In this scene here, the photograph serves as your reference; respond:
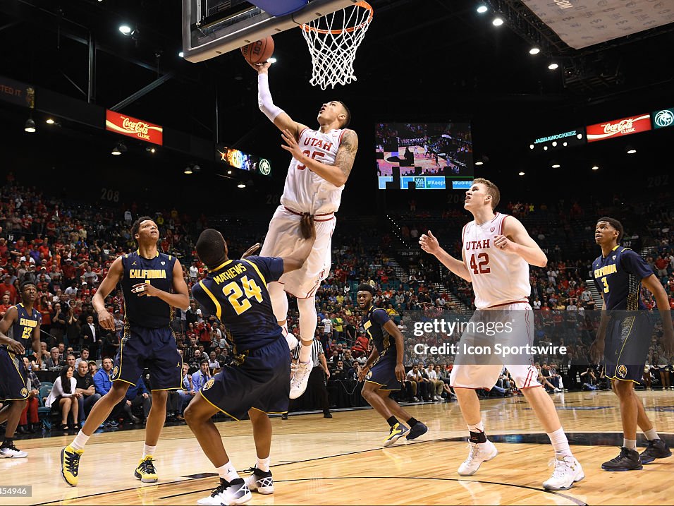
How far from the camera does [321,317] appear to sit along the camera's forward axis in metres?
18.2

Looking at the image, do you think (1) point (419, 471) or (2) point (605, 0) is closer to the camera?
(1) point (419, 471)

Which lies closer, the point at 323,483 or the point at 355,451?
the point at 323,483

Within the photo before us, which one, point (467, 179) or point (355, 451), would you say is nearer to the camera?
point (355, 451)

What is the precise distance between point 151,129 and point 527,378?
16883 mm

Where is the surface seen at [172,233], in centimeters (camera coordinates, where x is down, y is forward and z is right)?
(-68, 2168, -565)

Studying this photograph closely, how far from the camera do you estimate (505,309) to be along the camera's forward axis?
5142mm

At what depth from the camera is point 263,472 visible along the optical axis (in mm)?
4657

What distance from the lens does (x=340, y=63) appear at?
25.4 feet

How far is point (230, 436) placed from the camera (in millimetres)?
9295

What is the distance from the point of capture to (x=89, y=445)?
821cm

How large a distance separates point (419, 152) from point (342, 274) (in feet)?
17.9

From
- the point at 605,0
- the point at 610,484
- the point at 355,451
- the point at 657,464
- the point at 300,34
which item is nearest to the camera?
the point at 610,484

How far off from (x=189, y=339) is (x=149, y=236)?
8.83 m

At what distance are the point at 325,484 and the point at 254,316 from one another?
4.79 ft

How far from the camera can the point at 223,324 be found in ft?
15.0

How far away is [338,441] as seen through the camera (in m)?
8.24

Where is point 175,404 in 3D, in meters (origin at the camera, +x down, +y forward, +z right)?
(2.88, 12.05, -3.08)

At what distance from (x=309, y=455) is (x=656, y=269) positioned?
2053 cm

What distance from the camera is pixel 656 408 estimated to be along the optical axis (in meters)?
11.5

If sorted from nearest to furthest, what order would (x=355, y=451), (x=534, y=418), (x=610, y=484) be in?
1. (x=610, y=484)
2. (x=355, y=451)
3. (x=534, y=418)

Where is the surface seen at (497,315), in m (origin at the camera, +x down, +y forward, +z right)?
(0.51, 5.14, 1.30)

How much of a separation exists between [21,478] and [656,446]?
18.3 feet
